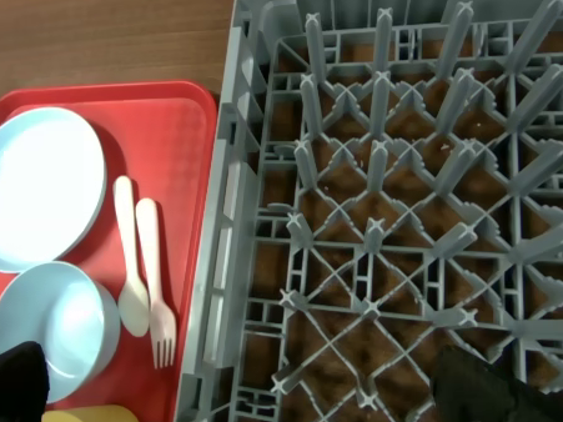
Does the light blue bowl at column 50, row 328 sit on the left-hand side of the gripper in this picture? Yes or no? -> Yes
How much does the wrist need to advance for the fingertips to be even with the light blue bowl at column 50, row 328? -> Looking down the gripper's axis, the fingertips are behind the light blue bowl at column 50, row 328 by 238 mm.
